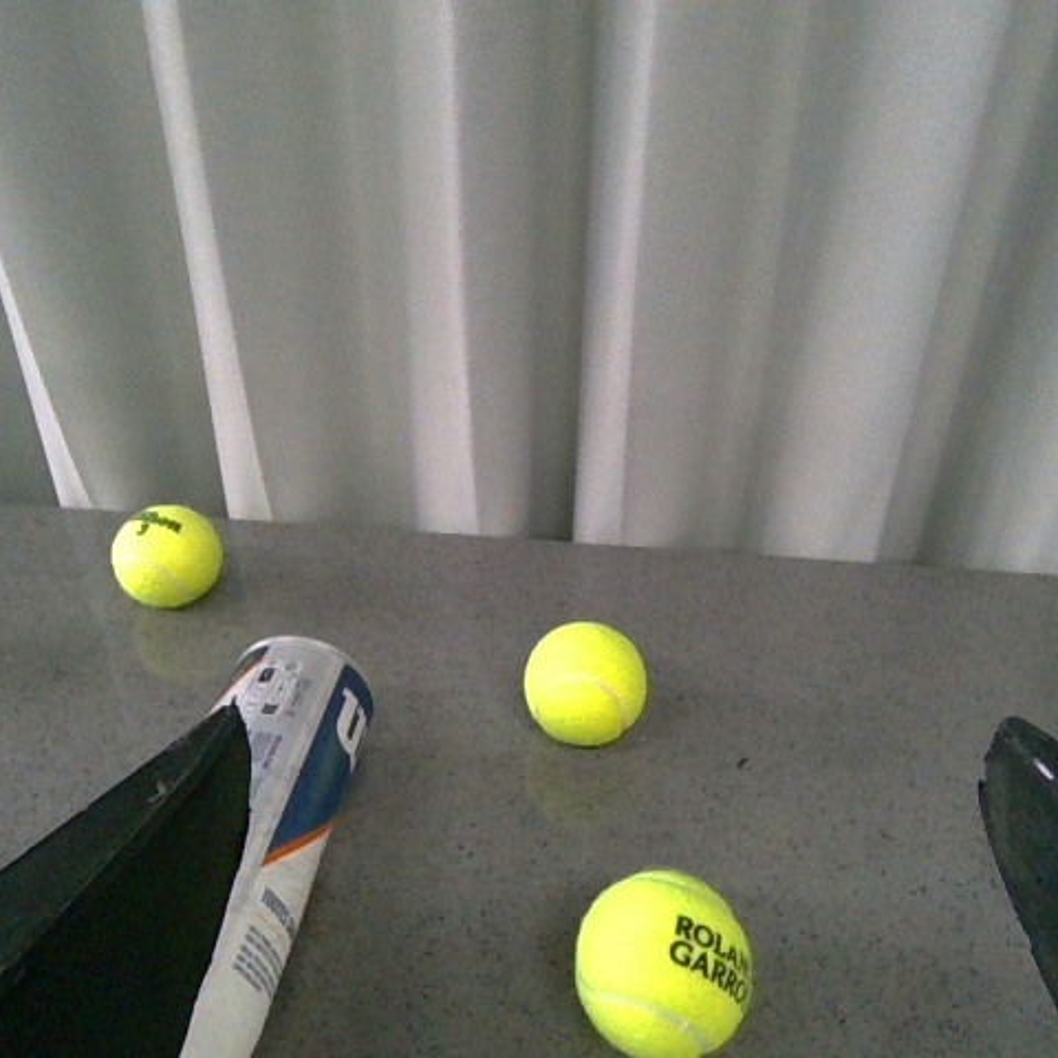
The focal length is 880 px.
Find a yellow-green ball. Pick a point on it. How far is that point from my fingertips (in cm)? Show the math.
Where the fingertips would meet: at (598, 737), depth ≈ 10.0 cm
Yellow-green ball: at (585, 673), depth ≈ 45.6 cm
Forward = object depth - fingertip depth = 45.6 - 10.0 = 35.6 cm
Right of the fingertips ≈ 2.1 cm
Down from the fingertips ≈ 4.7 cm
Distance = √(forward² + right² + down²) = √(35.6² + 2.1² + 4.7²) = 36.0 cm
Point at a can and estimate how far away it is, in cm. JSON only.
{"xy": [300, 695], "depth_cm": 41.1}
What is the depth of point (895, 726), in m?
0.507
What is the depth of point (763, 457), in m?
0.665
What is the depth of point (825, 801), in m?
0.454
